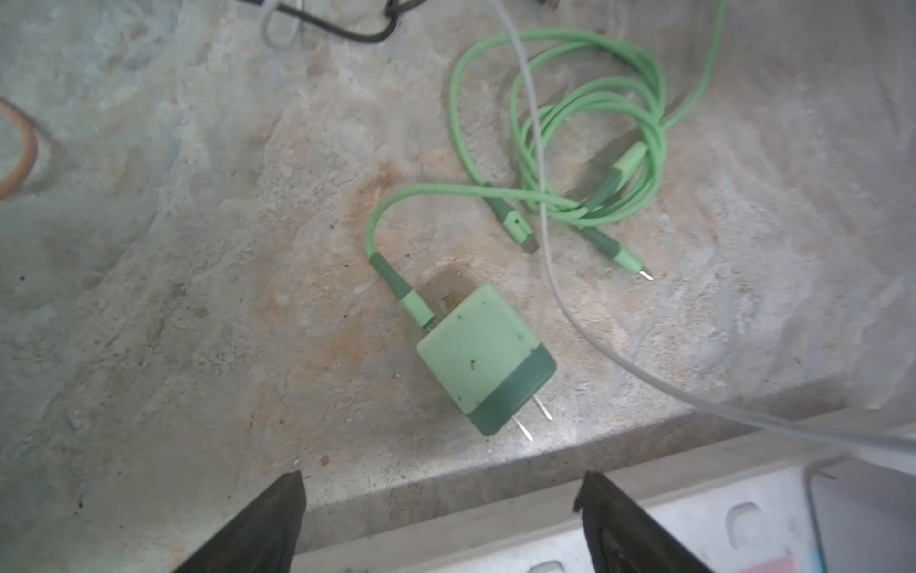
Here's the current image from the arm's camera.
1. If I'm looking into the lens and want the green plug moved next to the power strip, do I move it to my right or left? Answer in JSON.
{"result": "left"}
2. A person stands across from the camera looking straight at it. To that person, is the power strip on the right or left side of the green plug? Answer in JSON.
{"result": "left"}
